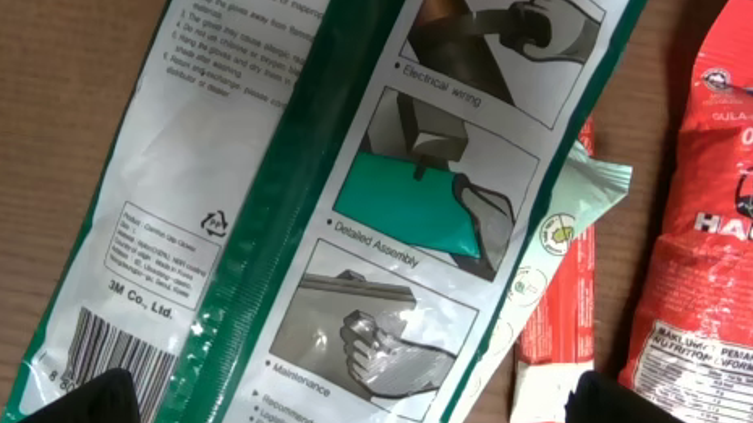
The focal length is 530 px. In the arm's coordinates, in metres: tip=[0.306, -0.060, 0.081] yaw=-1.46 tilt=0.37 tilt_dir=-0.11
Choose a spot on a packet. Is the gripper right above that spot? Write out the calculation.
Packet: at (256, 227)
Where the gripper would land: (329, 310)
Error right in the image ≈ -0.021 m
Error up in the image ≈ 0.023 m
Image right, in the arm's axes = (cos(yaw), sin(yaw)) = (cos(-1.46), sin(-1.46)) = (0.111, -0.994)
Image up, in the arm's axes = (-sin(yaw), cos(yaw)) = (0.994, 0.111)
Move = error right × image right + error up × image up = -0.021 × (0.111, -0.994) + 0.023 × (0.994, 0.111) = (0.021, 0.023) m
New position = tip + move = (0.306, -0.060) + (0.021, 0.023) = (0.327, -0.037) m
Distance to move = √(0.021² + 0.023²) = 0.031 m
Lined up (within 0.02 m)? 0.031 ≥ 0.02, so no
